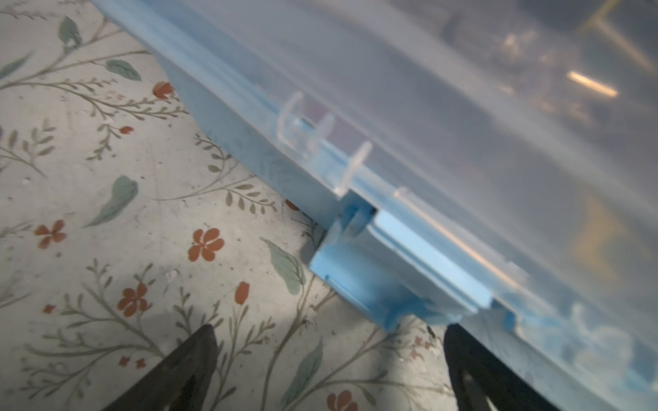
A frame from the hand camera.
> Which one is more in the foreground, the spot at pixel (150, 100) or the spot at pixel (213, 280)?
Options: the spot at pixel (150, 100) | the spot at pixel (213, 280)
the spot at pixel (213, 280)
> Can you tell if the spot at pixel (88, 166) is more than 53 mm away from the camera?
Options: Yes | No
Yes
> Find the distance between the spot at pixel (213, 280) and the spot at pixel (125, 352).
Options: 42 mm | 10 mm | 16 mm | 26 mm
42 mm
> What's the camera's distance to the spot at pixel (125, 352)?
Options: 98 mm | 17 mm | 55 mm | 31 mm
98 mm
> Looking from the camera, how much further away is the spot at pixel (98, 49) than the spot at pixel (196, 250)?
26 mm
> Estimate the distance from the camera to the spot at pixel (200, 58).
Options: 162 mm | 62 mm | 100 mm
62 mm
